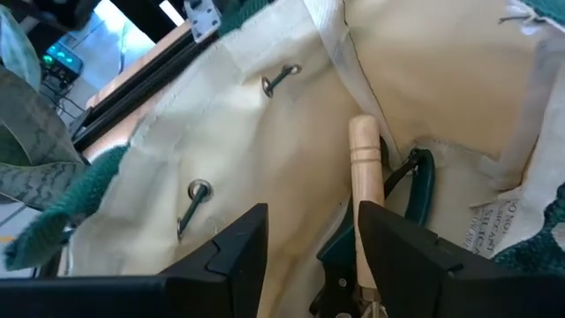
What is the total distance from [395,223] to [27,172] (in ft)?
0.802

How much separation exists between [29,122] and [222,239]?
0.662 feet

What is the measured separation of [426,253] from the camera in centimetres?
6.5

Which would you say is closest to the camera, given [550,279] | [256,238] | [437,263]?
[550,279]

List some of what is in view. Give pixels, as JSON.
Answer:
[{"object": "wooden tool handle", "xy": [364, 159]}]

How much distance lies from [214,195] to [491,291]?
0.105 metres

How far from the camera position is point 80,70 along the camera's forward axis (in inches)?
149.44

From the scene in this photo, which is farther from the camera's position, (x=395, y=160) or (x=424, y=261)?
(x=395, y=160)

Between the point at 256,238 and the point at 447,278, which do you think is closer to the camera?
the point at 447,278

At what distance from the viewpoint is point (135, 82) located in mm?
481

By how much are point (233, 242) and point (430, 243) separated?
0.049 m

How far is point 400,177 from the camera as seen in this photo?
17.7 centimetres

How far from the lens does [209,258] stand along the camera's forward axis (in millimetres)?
65

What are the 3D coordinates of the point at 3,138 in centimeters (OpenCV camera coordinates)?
(-18.6, -1.6, 18.8)

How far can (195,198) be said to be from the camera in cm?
12.3

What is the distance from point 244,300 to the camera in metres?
0.070

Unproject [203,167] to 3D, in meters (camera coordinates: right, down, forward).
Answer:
(-0.036, 0.002, 0.127)

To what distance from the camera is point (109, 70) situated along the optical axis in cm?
329.5
